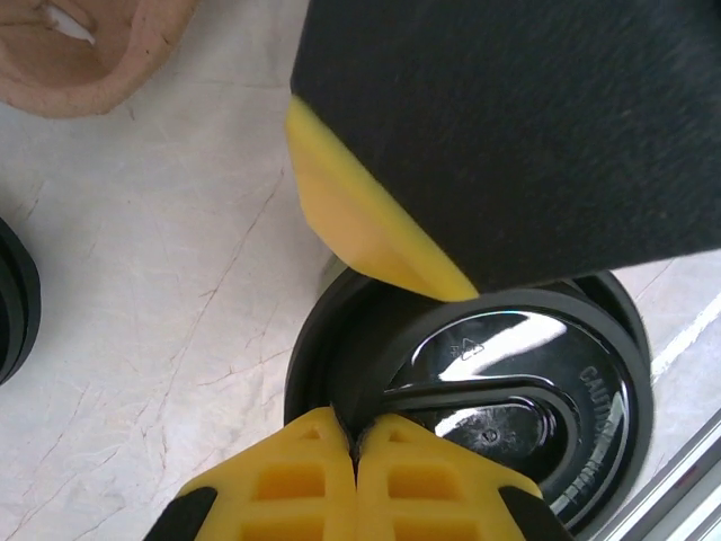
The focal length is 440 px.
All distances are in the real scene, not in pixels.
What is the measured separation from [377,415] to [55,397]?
17.8 centimetres

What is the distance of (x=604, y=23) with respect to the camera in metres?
0.038

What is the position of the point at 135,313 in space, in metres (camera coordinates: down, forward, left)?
(0.019, 0.195, 0.097)

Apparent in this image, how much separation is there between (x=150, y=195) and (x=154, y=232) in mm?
16

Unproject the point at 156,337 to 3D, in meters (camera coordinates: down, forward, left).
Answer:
(0.029, 0.198, 0.089)

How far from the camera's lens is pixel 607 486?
0.099 meters

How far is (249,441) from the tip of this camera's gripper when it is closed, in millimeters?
139

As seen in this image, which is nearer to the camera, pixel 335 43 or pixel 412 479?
pixel 335 43

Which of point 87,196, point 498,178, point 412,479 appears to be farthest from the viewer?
point 87,196

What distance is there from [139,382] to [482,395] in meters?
0.170

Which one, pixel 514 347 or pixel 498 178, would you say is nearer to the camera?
pixel 498 178

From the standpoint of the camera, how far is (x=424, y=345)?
0.270 feet

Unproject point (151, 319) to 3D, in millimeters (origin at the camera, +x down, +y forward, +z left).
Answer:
(21, 196, 90)

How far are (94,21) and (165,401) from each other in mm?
161

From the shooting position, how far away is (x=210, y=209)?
0.192 m

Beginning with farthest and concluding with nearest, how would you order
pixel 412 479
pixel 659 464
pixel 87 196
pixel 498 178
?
pixel 659 464
pixel 87 196
pixel 412 479
pixel 498 178

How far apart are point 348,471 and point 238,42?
0.177 m

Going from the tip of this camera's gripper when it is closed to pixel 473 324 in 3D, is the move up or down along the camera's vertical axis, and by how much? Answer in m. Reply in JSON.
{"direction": "up", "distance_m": 0.025}

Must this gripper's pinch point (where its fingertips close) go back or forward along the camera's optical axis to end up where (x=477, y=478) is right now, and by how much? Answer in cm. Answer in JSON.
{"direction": "back", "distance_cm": 2.7}

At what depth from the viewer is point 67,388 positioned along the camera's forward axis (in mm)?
195

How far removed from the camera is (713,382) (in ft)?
0.819

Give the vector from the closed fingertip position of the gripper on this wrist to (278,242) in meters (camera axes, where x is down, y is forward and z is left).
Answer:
(-0.048, 0.106, 0.035)

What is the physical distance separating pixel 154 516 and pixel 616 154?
9.70 inches

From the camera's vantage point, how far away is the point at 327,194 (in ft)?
0.209

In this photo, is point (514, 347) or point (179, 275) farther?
point (179, 275)

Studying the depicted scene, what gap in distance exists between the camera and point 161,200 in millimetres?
188

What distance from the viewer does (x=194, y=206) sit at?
0.191 metres
